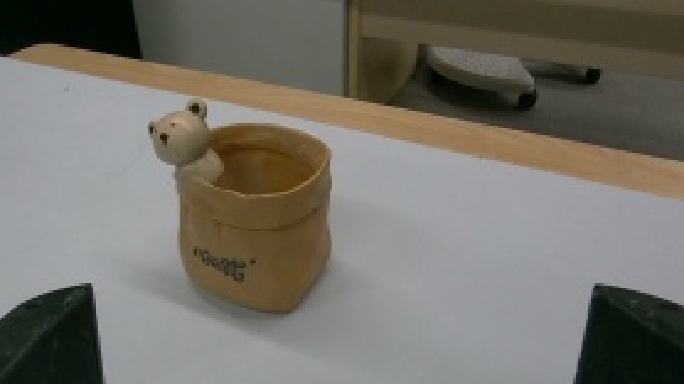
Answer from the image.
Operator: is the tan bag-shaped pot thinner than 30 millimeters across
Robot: Nope
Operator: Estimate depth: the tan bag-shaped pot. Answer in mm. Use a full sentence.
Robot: In camera coordinates, the tan bag-shaped pot has a depth of 245 millimeters.
